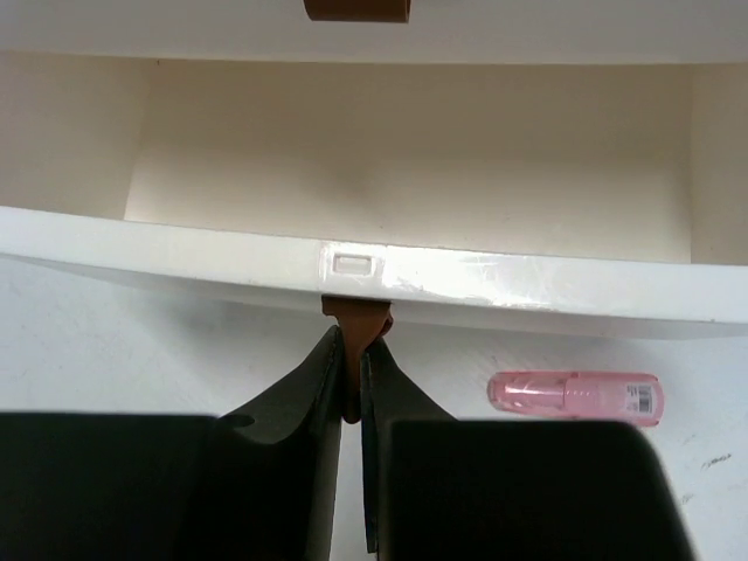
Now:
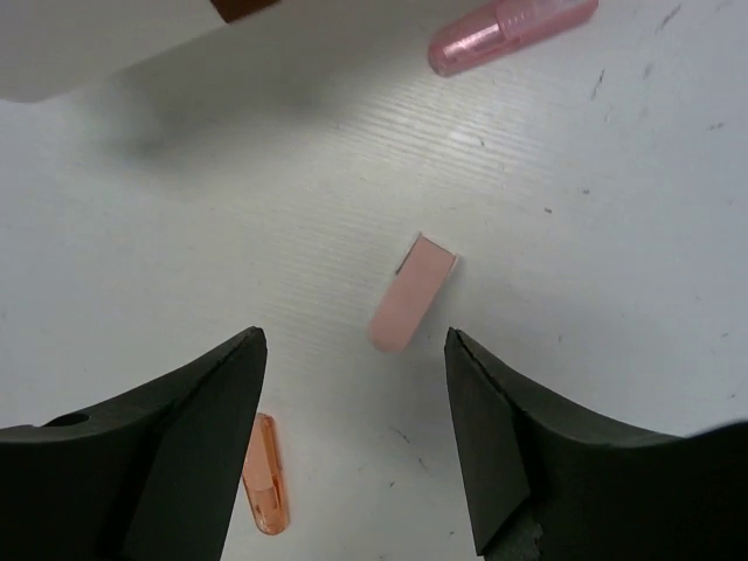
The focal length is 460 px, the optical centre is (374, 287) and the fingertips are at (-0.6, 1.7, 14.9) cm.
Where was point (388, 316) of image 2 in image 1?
out of view
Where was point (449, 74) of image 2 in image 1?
[501, 408]
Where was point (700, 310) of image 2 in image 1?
out of view
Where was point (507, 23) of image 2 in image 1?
[572, 394]
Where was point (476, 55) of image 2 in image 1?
[532, 407]
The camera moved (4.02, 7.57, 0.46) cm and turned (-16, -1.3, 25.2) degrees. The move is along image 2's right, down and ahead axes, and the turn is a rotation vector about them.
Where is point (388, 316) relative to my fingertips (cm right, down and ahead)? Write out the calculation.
Match in image 1: out of view, so can't triangulate
Estimated depth ≈ 23.1 cm
Right of the camera = (x − centre x) × depth ÷ focal length = (388 − 374) × 23.1 ÷ 460 = 0.7 cm
Down from the camera = (y − centre y) × depth ÷ focal length = (316 − 287) × 23.1 ÷ 460 = 1.5 cm
Offset = (right, down, depth) − fingertips = (0.7, 1.5, 23.1) − (-0.6, 1.7, 14.9) = (1.3, -0.2, 8.2) cm
Between the fingers? no
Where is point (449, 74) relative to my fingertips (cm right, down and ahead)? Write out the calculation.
Match in image 1: (501, 408)
Lens distortion: small
Corrected for the turn = (501, 408) rotated by (16, 1.3, -25.2) degrees = (521, 215)
Shift in y = 215 − 74 = 141 px
Pixels from centre = 215 − 287 = -72 px
Depth = (focal length × move down − pixels from centre × move ahead) ÷ shift = (460 × 7.57 − (-72) × 0.46) ÷ 141 = (3482.2 − (-33.12)) ÷ 141 = 3515.32 ÷ 141 = 24.9 cm
Right of the camera ≈ 4.1 cm
Down from the camera ≈ -11.7 cm
Offset = (right, down, depth) − fingertips = (4.1, -11.7, 24.9) − (-0.6, 1.7, 14.9) = (4.7, -13.4, 10.0) cm
Between the fingers? no
